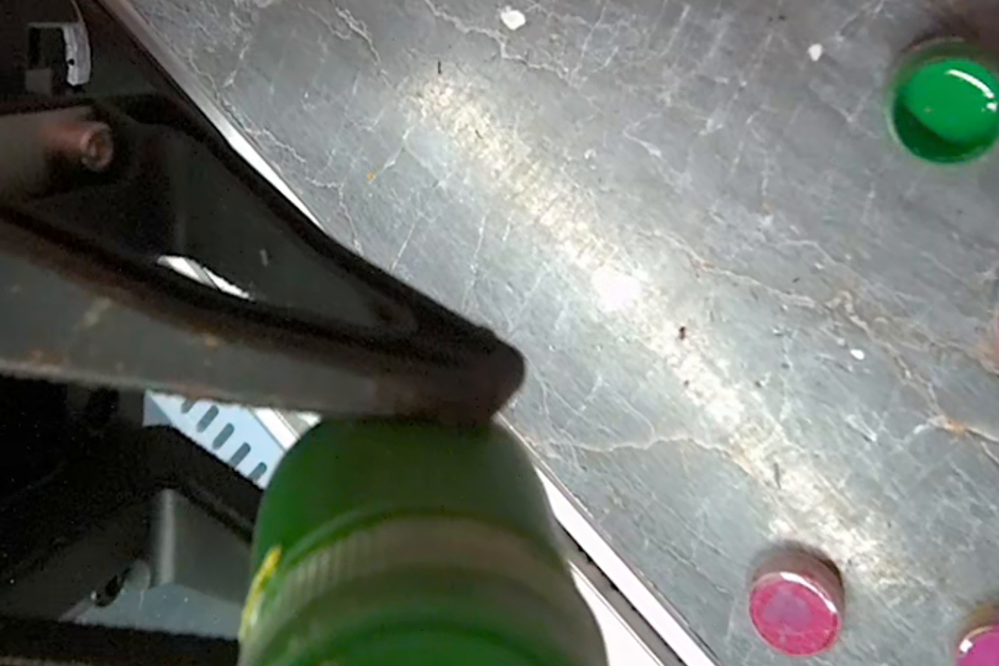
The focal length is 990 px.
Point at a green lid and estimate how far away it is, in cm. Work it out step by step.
Position in the image: (945, 82)
Edges: (949, 40), (949, 162)
Size in pixels = 162 - 40 = 122 px
True size ~ 3.2 cm
Depth = focal length * true size / size in pixels = 990 * 3.2 / 122 = 26.0 cm
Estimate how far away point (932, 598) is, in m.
0.339
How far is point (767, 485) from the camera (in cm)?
35.4
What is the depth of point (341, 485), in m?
0.096
